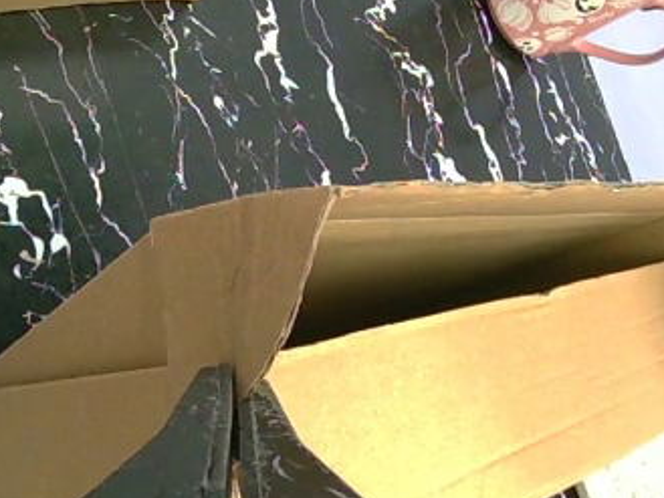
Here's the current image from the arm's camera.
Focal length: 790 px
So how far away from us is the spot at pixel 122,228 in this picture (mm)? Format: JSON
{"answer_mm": 368}
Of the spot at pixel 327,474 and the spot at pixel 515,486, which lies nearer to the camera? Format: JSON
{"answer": "spot at pixel 327,474"}
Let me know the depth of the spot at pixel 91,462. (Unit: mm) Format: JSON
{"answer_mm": 191}
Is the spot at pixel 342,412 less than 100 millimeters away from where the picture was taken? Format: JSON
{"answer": false}
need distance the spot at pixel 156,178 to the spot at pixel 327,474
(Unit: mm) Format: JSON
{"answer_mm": 316}
